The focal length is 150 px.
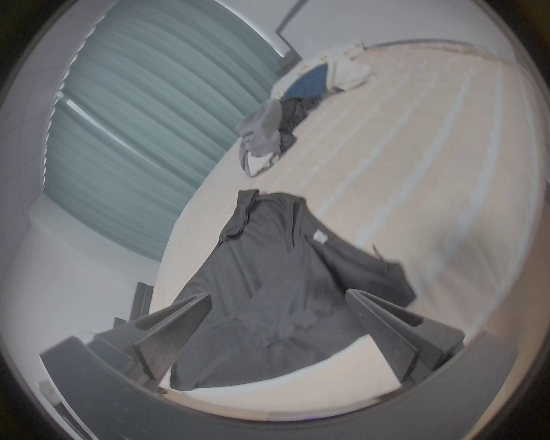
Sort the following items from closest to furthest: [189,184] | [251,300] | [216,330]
[251,300] < [216,330] < [189,184]

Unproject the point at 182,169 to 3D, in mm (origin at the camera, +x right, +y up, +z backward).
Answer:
(-1019, 565, -1445)

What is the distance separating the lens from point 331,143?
10.65 inches

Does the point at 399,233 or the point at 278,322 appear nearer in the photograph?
the point at 399,233

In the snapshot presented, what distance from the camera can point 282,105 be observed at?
1.285ft

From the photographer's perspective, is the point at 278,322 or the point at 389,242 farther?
the point at 278,322

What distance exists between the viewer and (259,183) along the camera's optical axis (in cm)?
39.6

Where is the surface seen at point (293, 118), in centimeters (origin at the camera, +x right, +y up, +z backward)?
(6.0, 32.6, -41.7)

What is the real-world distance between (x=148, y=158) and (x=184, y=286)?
5.216ft

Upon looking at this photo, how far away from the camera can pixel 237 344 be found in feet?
0.623

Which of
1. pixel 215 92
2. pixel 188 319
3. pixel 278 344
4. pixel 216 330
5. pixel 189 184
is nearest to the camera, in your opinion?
pixel 188 319

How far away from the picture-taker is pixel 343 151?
0.236 metres

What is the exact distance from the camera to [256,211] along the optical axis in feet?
1.068

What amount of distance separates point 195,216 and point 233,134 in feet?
3.467

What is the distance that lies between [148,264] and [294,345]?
2.989 meters

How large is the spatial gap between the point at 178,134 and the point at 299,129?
4.754 ft

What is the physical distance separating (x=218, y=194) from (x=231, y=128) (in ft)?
3.571

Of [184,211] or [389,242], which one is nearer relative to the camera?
[389,242]

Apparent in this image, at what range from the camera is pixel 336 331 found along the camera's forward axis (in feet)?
0.396

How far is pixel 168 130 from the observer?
1.151m

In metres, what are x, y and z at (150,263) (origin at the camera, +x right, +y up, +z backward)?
(-2.180, -0.749, -2.089)

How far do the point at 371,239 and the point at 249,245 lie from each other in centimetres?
21.2

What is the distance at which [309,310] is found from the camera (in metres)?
0.152
